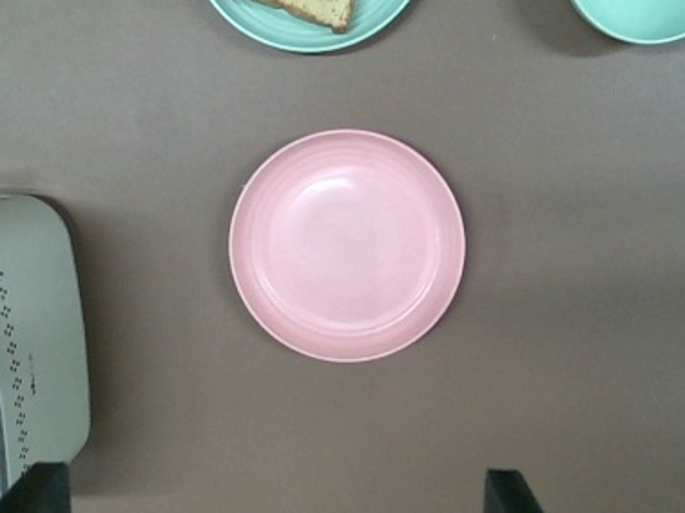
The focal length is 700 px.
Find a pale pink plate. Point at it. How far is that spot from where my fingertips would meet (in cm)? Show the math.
Where the fingertips would meet: at (278, 507), depth ≈ 16.4 cm
Pale pink plate: at (347, 245), depth ≈ 61.6 cm
Ahead = object depth − fingertip depth = 61.6 − 16.4 = 45.2 cm
Right of the fingertips ≈ 3.1 cm
Down from the fingertips ≈ -5.9 cm
Distance = √(ahead² + right² + down²) = √(45.2² + 3.1² + (-5.9)²) = 45.7 cm
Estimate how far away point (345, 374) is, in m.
0.637
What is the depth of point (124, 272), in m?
0.634
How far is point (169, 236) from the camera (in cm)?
62.7
